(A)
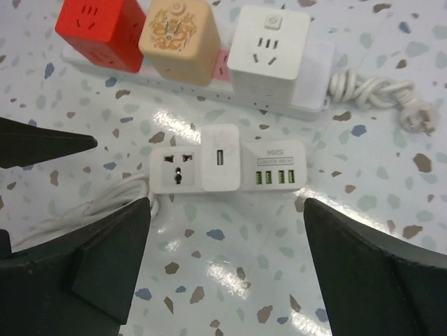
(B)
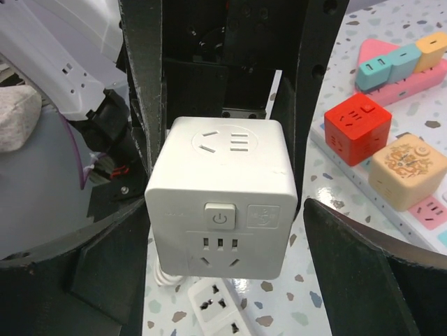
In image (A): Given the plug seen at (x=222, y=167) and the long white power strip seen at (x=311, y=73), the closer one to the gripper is the plug.
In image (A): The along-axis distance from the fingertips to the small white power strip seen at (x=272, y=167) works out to nine centimetres.
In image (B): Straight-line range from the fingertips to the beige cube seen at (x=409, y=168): twenty-three centimetres.
